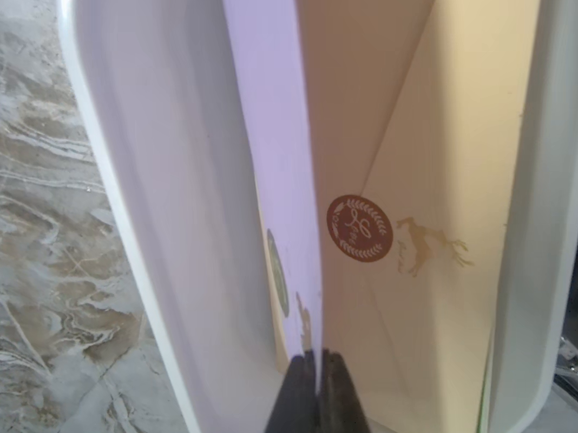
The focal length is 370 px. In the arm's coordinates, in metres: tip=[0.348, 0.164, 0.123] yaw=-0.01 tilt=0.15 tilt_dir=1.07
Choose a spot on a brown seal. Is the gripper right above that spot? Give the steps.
Brown seal: at (356, 220)
Spot straight below the gripper: (306, 197)
Gap right in the image ≈ 0.018 m
Gap up in the image ≈ 0.014 m (as if seen from straight overhead; perspective puts the point's pixel below the landing spot)
Image right, in the arm's axes = (cos(yaw), sin(yaw)) = (cos(-0.01), sin(-0.01)) = (1.000, -0.010)
Image up, in the arm's axes = (-sin(yaw), cos(yaw)) = (0.010, 1.000)
Move = gap right × image right + gap up × image up = 0.018 × (1.000, -0.010) + 0.014 × (0.010, 1.000) = (0.018, 0.014) m
Goal = tip + move = (0.348, 0.164) + (0.018, 0.014) = (0.366, 0.178) m
Length of the move = √(0.018² + 0.014²) = 0.023 m
Lined up (within 0.02 m)? 0.023 ≥ 0.02, so no
